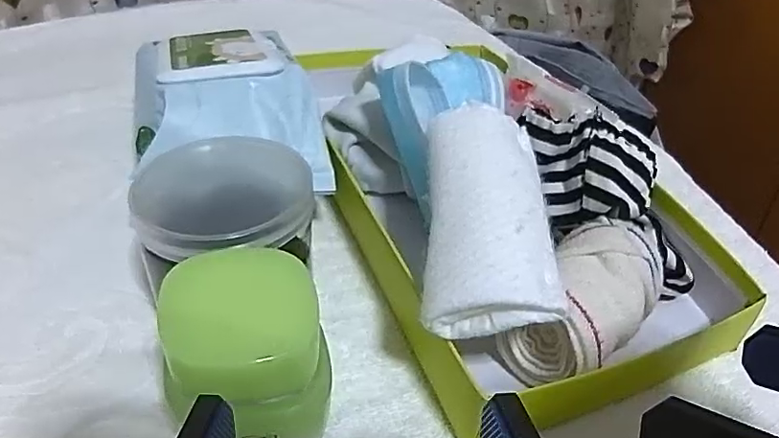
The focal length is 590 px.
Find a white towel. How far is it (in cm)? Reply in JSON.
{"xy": [491, 266], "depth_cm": 18.0}
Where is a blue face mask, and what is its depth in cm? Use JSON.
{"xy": [416, 94], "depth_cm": 24.7}
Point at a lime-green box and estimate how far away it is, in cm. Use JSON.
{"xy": [560, 401], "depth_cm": 18.9}
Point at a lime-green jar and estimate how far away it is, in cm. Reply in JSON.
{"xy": [240, 336], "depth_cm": 15.9}
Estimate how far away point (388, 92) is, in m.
0.26
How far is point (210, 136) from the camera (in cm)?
25.3
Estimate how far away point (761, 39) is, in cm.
80.2
